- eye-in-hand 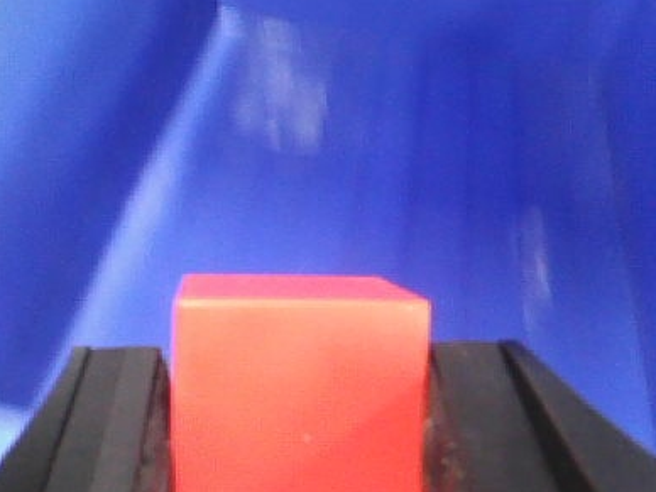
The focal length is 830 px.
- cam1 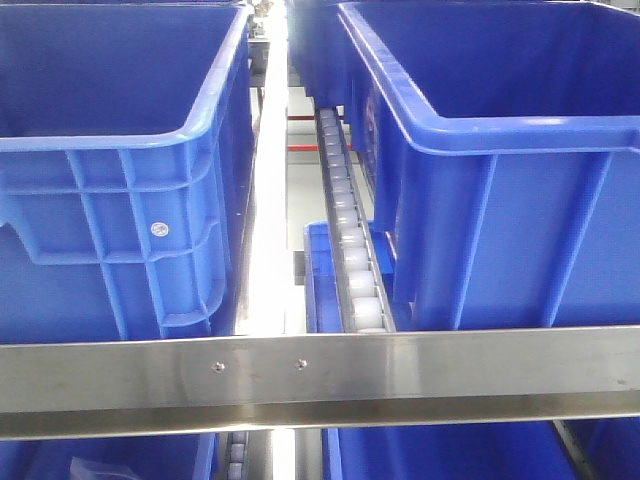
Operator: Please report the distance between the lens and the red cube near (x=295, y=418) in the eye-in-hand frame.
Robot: about 10.4 centimeters
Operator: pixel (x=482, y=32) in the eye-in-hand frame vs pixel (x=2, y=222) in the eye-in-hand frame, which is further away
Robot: pixel (x=482, y=32) in the eye-in-hand frame
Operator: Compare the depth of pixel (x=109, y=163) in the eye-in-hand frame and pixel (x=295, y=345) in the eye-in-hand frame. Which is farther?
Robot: pixel (x=109, y=163) in the eye-in-hand frame
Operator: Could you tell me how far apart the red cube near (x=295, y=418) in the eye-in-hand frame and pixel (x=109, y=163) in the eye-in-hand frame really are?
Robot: about 40.5 centimeters
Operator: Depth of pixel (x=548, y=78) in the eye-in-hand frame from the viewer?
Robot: about 59.6 centimeters
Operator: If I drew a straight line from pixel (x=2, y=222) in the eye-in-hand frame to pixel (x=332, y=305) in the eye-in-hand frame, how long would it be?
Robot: about 30.2 centimeters
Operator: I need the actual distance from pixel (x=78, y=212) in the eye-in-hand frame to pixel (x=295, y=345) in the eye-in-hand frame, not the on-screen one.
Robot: about 37.4 centimeters
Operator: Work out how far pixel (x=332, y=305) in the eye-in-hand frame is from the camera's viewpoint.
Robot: about 10.2 centimeters
